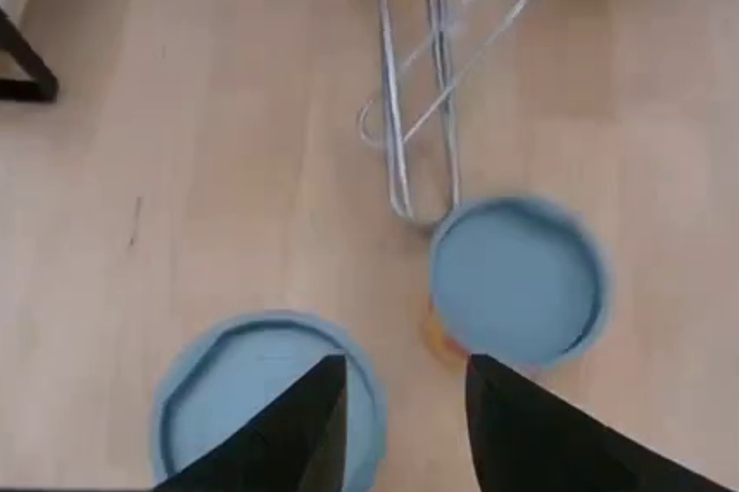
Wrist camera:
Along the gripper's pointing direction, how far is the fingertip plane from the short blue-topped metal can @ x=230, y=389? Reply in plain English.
Looking down the gripper's axis, the fingertips are behind the short blue-topped metal can @ x=230, y=389 by 0.040 m.
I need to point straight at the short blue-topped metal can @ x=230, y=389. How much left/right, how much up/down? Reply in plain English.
To center the short blue-topped metal can @ x=230, y=389 on the tool axis, the gripper moves 0.044 m to the left and 0.027 m down.
